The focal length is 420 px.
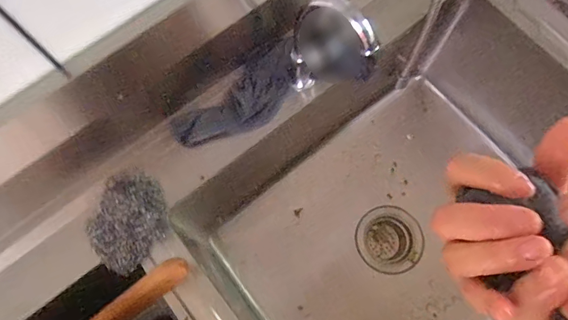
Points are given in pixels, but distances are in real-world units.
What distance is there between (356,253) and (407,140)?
0.718ft

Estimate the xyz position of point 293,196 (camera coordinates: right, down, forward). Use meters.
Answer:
(0.016, 0.064, 0.730)

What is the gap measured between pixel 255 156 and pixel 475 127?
38.2 cm

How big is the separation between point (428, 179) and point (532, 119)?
187 mm

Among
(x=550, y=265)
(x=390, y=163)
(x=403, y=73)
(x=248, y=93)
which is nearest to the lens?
(x=550, y=265)

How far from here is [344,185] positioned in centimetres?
73.6

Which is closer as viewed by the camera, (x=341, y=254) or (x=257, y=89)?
(x=257, y=89)

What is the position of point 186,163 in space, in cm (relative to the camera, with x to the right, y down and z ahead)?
(-14.8, 0.5, 63.7)

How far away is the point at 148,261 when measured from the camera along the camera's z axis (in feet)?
1.500

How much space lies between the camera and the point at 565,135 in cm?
23.9

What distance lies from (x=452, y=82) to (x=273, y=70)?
35.8 cm

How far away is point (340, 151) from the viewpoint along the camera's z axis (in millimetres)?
741

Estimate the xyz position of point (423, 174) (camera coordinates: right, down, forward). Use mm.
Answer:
(244, 25, 744)

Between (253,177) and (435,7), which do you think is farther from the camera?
(253,177)

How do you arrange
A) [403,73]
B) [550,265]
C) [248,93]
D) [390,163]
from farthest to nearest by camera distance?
[390,163]
[403,73]
[248,93]
[550,265]

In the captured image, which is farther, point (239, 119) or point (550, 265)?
point (239, 119)

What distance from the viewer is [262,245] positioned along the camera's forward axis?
702 millimetres

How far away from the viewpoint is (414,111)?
2.487 feet

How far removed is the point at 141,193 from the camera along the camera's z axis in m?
0.464

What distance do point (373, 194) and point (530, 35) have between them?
0.329m

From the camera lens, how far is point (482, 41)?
61.3cm

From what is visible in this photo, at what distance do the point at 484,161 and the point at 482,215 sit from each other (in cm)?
3.4

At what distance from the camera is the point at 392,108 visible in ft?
2.478
